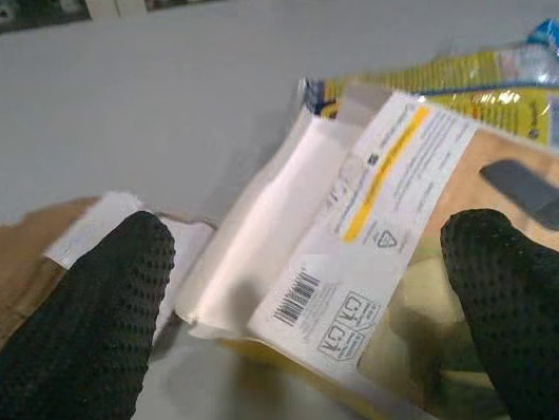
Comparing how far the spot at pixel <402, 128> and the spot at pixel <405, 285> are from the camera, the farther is the spot at pixel <402, 128>.
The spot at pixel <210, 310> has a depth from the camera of 0.160 metres.
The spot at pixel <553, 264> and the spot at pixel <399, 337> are 0.058 metres apart.
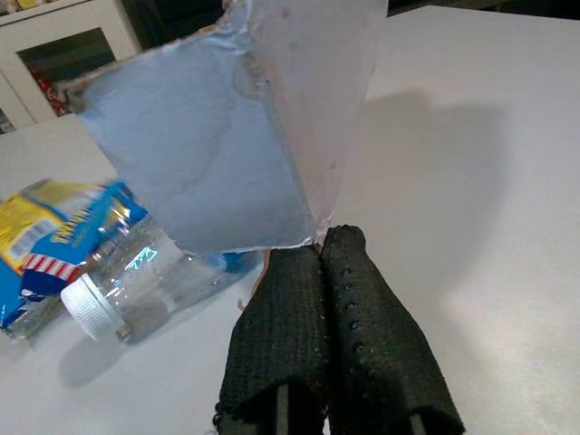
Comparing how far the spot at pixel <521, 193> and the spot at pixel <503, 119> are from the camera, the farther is the spot at pixel <503, 119>.
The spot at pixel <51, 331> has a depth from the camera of 0.193 metres.
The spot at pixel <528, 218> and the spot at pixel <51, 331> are 0.251 metres apart.
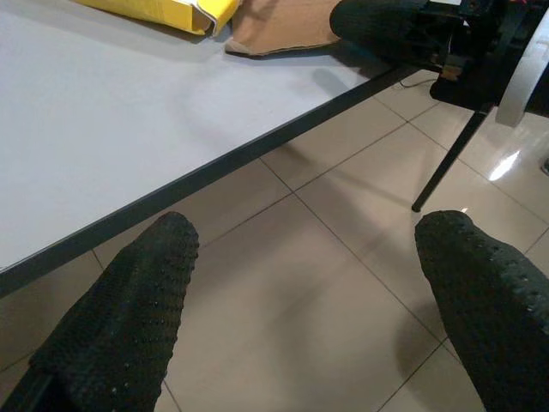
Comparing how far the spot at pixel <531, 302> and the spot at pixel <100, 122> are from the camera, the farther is the spot at pixel <100, 122>.
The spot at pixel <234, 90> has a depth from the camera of 0.199 metres.
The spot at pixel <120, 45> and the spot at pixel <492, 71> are 0.209 metres apart.
